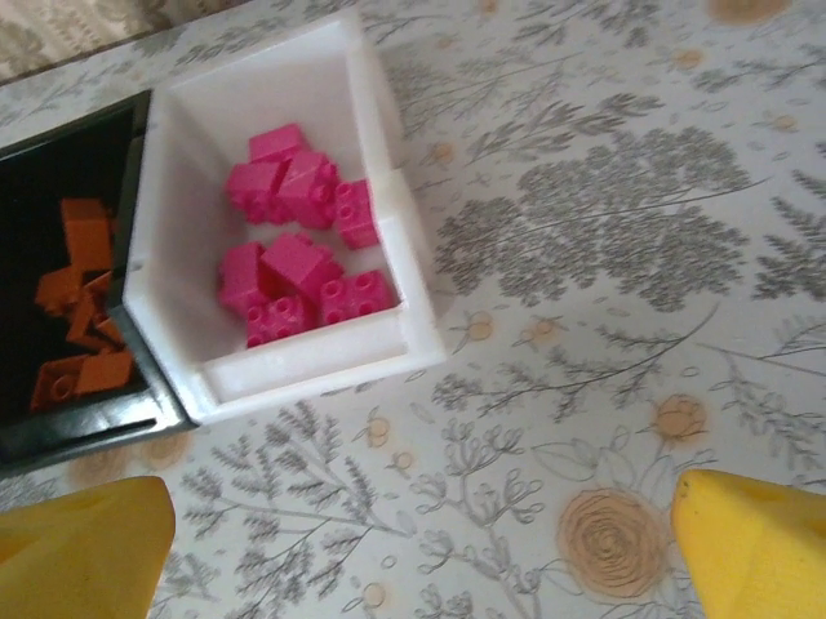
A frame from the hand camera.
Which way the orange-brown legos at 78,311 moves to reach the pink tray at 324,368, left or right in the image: right.
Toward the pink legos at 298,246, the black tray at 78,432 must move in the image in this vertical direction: up.
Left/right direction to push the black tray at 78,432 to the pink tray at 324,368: right.
